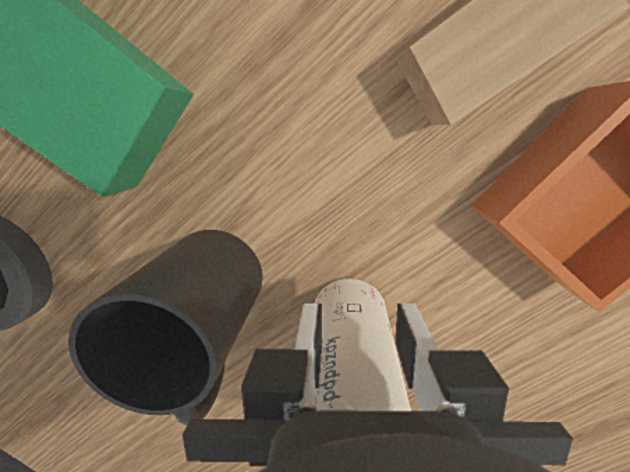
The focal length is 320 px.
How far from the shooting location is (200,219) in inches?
8.97

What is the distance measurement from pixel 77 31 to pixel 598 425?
45.0cm

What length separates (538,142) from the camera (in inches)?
7.48

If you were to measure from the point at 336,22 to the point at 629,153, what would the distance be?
0.632 feet

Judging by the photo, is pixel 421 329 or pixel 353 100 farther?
pixel 353 100

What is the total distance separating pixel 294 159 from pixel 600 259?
206 millimetres

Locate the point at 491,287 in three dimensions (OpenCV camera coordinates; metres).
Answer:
(0.128, 0.037, 0.227)

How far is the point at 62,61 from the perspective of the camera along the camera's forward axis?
16.9 cm

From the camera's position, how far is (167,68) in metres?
0.20

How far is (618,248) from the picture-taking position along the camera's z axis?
19.2cm

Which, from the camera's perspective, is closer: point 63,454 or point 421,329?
point 421,329

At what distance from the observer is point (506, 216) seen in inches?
6.69

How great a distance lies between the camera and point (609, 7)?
141mm

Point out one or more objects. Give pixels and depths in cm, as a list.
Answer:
- tray [602, 194]: 19.8 cm
- box [70, 82]: 17.2 cm
- mug [156, 341]: 20.1 cm
- block [503, 39]: 14.9 cm

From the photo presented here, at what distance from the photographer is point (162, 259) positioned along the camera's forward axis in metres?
0.18

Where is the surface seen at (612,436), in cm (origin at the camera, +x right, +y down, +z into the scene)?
(25.7, 17.3, 26.2)

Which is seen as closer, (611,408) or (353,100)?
(353,100)

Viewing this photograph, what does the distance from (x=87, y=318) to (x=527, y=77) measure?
263mm
